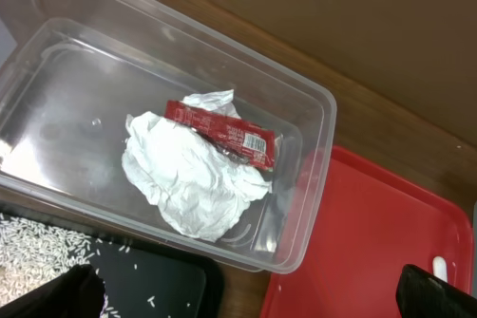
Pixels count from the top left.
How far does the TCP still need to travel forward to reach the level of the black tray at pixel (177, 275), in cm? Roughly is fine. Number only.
17
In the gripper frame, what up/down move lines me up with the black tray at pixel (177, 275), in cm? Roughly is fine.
down 16
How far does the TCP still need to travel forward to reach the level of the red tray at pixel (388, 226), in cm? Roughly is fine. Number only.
27
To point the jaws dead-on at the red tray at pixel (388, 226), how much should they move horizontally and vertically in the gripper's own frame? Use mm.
right 188, down 180
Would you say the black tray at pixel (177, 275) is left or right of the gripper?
left
